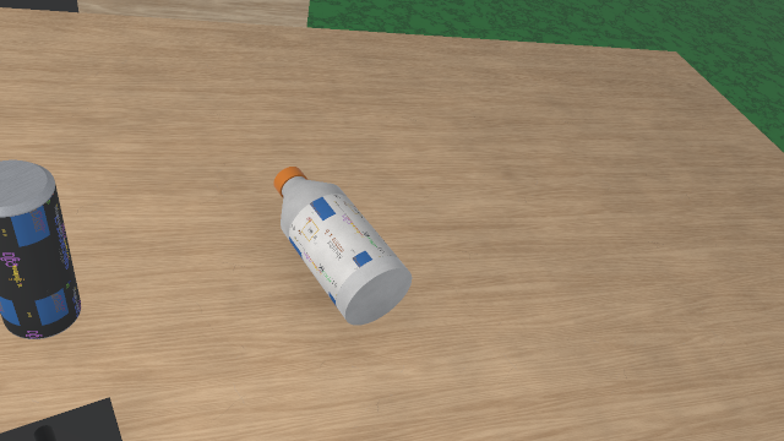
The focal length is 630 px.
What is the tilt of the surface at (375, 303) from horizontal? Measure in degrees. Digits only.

90

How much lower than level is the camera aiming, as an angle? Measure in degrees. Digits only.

42

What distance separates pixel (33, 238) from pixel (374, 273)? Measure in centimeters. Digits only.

24

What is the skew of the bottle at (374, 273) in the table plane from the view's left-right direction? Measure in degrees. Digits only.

55

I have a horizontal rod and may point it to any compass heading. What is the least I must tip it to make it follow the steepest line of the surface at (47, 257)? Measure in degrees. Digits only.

90

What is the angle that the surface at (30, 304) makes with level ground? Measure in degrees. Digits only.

90

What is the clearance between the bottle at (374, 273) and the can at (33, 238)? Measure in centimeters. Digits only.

17

